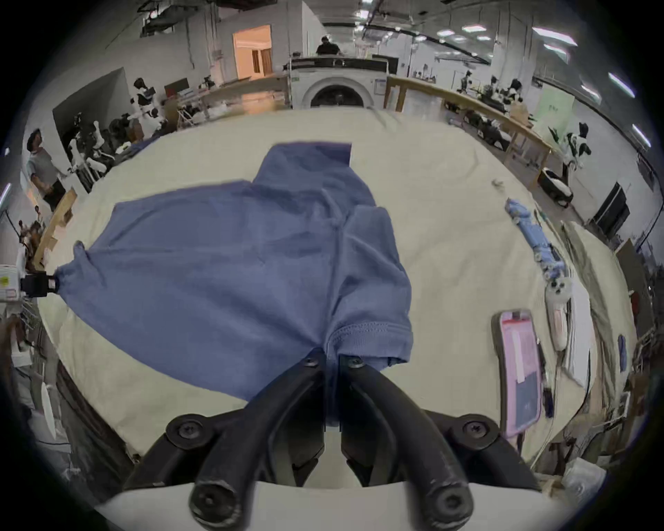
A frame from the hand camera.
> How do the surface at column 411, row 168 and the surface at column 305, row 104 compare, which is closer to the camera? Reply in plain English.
Comparing how far the surface at column 411, row 168 and the surface at column 305, row 104 are from the camera, the nearer is the surface at column 411, row 168.
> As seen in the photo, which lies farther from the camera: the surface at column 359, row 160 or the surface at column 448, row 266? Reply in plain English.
Looking at the surface at column 359, row 160 and the surface at column 448, row 266, the one further back is the surface at column 359, row 160.
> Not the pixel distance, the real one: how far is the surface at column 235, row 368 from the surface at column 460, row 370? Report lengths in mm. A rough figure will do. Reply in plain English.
The distance separating the surface at column 235, row 368 and the surface at column 460, row 370 is roughly 226 mm.
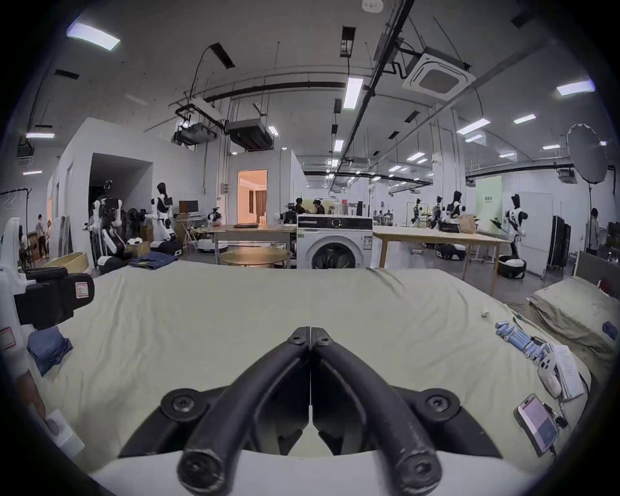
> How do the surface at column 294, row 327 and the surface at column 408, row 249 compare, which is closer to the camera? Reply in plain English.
Comparing how far the surface at column 294, row 327 and the surface at column 408, row 249 are from the camera, the nearer is the surface at column 294, row 327.
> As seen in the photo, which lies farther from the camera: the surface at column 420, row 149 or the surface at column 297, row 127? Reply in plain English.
Looking at the surface at column 420, row 149 and the surface at column 297, row 127, the one further back is the surface at column 297, row 127.
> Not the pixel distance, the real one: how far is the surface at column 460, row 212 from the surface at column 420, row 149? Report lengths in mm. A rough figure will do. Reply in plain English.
The distance separating the surface at column 460, row 212 and the surface at column 420, row 149 is roughly 4850 mm.
